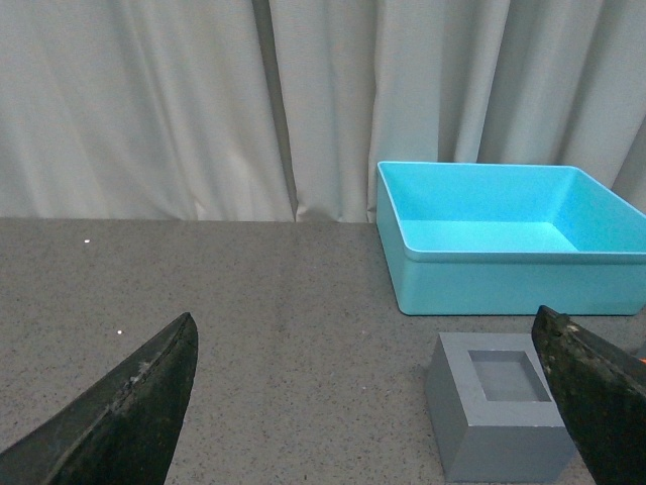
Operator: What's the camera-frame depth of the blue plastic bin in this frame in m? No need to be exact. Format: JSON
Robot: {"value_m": 0.63}
